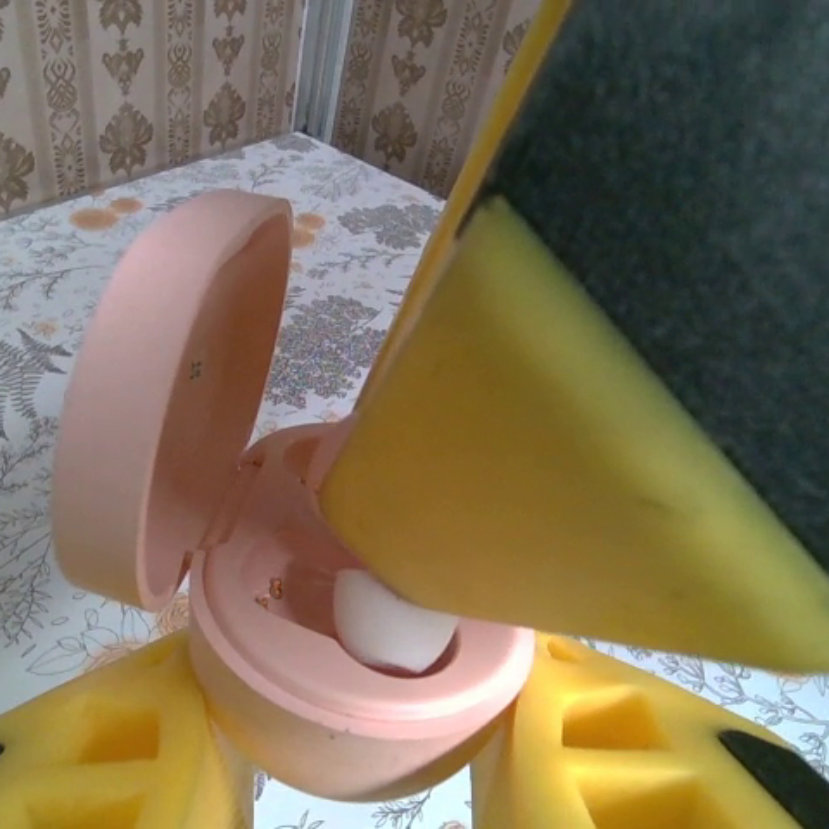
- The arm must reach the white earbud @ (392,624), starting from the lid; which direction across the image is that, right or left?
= right
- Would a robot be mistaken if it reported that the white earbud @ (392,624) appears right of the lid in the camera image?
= no
